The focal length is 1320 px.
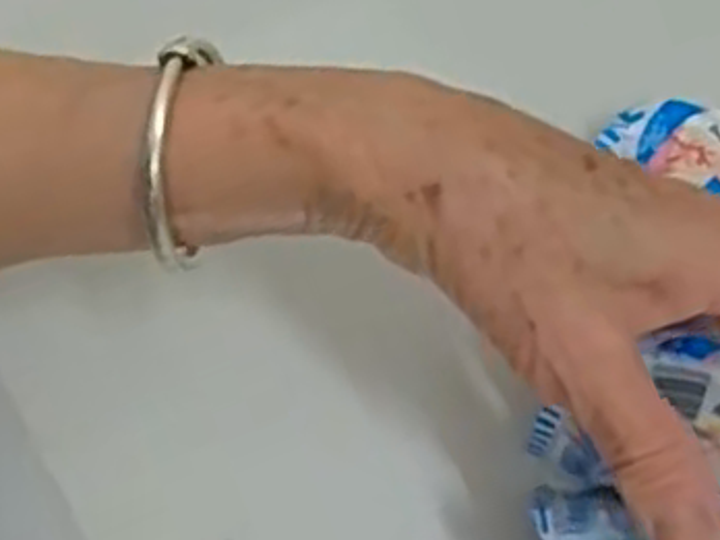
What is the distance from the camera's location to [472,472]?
1.258 ft

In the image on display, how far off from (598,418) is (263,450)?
0.421 feet

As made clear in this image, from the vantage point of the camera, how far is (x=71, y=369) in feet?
1.293

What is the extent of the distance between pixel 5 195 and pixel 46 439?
101mm

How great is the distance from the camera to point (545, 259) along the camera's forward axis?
0.281 metres

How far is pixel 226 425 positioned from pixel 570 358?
0.448 ft

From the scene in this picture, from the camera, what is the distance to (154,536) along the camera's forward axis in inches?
14.97

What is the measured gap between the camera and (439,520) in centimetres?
37.8

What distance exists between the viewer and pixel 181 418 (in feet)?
1.286

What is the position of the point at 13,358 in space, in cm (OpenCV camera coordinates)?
(-10.0, 2.6, 39.3)

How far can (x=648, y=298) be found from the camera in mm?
293

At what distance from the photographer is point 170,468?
0.387 m

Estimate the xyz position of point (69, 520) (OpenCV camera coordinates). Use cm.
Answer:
(-8.2, 7.0, 38.3)

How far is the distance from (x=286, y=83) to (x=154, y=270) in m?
0.123

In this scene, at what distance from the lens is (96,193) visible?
0.311 metres

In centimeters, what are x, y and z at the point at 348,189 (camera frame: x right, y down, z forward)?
(-0.2, -1.8, 29.1)
